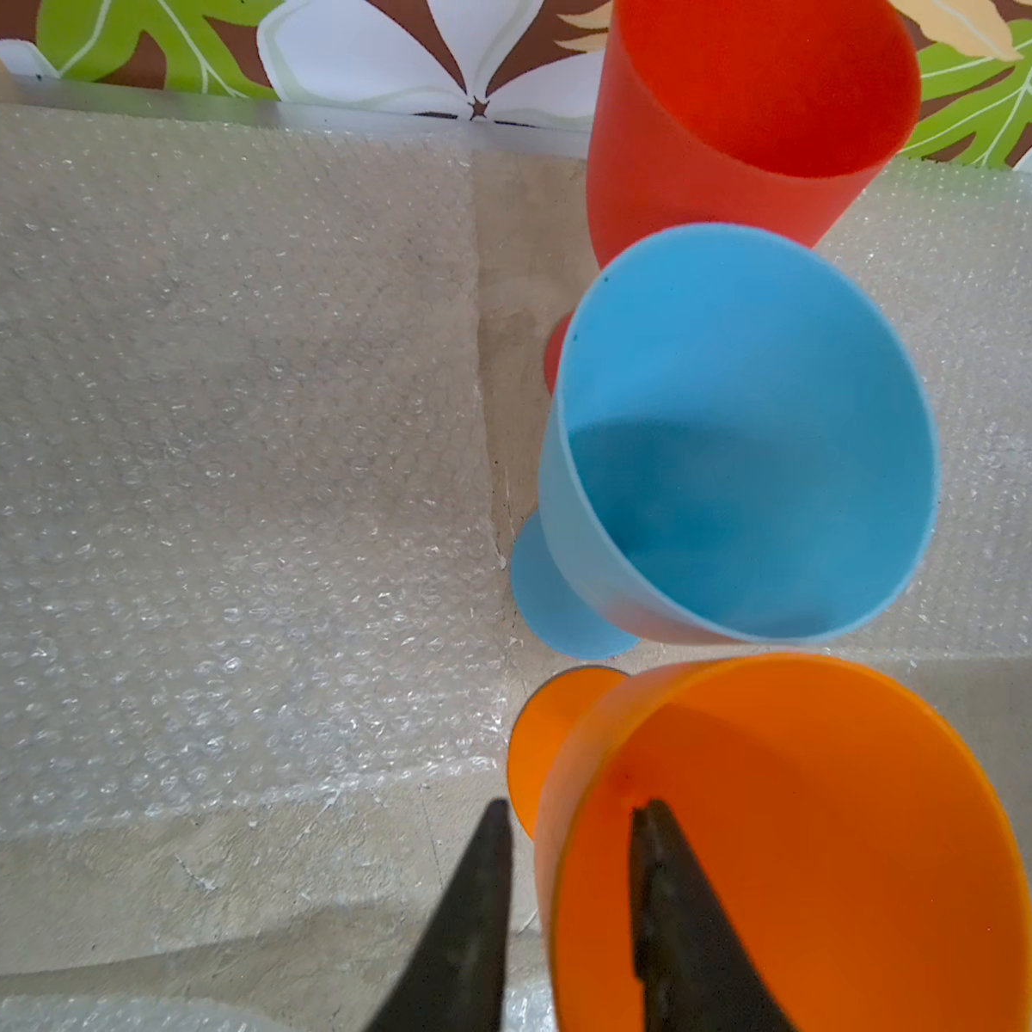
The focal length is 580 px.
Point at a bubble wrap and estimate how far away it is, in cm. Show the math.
Location: (129, 561)
Endpoints: (130, 119), (130, 816)
Apparent span = 816 - 119 = 697 px
Actual span ≈ 30.4 cm
Distance = focal length × actual span / apparent span = 580 × 30.4 / 697 = 25.3 cm
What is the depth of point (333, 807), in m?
0.23
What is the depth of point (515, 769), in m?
0.24
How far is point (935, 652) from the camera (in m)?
0.29
